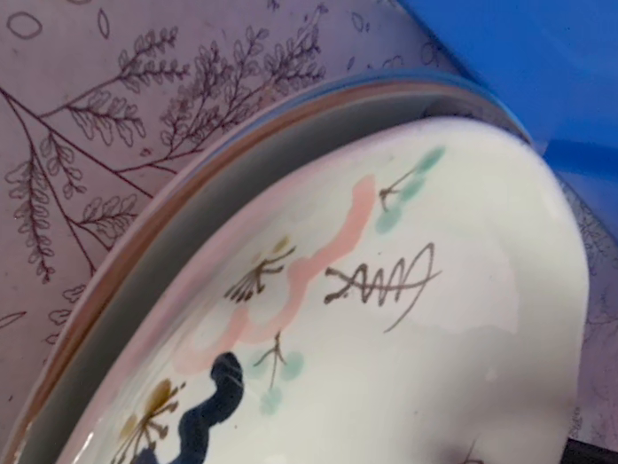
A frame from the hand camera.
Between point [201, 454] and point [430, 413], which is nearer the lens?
point [201, 454]

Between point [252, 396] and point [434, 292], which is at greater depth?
point [434, 292]

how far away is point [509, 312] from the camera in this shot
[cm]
19.1

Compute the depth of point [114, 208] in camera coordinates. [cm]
13.2

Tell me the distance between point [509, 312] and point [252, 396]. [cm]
9.1

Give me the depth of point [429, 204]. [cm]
14.7

